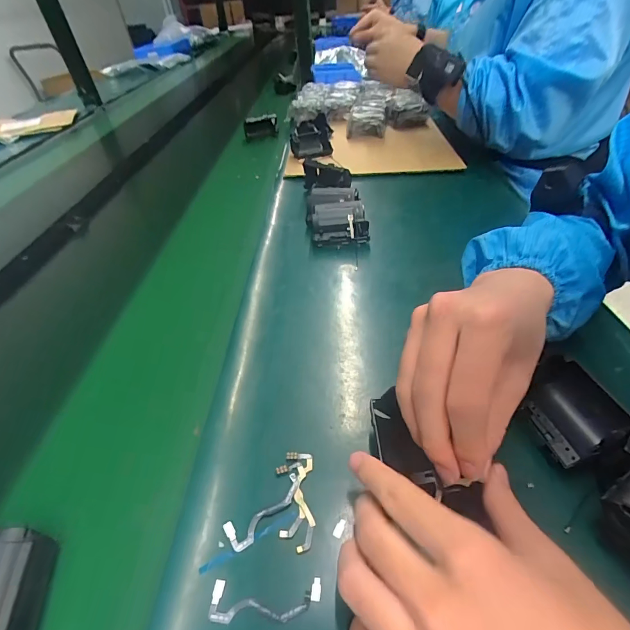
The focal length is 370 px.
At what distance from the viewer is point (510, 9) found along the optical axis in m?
0.521

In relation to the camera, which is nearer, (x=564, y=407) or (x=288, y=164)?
(x=564, y=407)

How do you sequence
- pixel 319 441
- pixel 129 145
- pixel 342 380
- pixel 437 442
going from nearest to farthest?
pixel 437 442, pixel 319 441, pixel 342 380, pixel 129 145

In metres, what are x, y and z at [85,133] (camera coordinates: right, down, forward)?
(-0.659, -0.521, 1.058)

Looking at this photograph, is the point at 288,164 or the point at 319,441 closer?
the point at 319,441

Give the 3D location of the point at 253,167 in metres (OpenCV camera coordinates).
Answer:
(-0.126, -0.299, 0.748)

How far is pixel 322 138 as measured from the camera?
0.667m

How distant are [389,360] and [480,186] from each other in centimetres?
38.8

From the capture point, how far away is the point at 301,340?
13.44 inches

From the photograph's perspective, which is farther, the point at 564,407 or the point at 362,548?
the point at 564,407

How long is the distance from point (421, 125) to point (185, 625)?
0.841 m

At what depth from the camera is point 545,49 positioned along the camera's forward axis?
1.600ft

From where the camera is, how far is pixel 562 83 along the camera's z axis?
495 mm

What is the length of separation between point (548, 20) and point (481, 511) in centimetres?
60.5

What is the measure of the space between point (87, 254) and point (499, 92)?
66.2cm

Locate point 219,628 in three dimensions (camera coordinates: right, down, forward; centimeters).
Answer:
(-5.0, 16.2, 19.0)

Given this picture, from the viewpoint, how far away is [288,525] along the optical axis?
0.737ft

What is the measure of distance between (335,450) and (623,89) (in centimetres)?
72.8

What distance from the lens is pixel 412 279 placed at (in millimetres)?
403

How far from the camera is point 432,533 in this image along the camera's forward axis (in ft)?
0.521

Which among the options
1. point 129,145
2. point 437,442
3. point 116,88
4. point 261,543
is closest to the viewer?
point 437,442

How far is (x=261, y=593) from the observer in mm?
200

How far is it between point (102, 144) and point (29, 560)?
1255 millimetres
